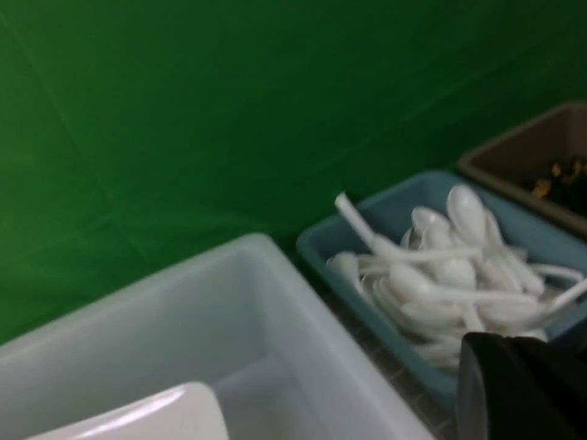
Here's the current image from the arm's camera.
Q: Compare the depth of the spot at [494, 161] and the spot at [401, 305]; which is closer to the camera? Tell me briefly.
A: That's the spot at [401, 305].
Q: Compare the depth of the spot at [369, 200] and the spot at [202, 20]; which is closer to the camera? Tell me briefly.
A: That's the spot at [202, 20].
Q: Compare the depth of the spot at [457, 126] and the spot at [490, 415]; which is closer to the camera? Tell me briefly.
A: That's the spot at [490, 415].
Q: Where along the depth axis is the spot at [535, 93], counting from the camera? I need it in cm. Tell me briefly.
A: That's 79.6 centimetres.
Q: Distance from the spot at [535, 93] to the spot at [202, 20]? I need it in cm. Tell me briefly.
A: Around 50.4 centimetres.
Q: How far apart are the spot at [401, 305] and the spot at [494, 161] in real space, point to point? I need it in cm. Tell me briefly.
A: Around 30.8 centimetres.
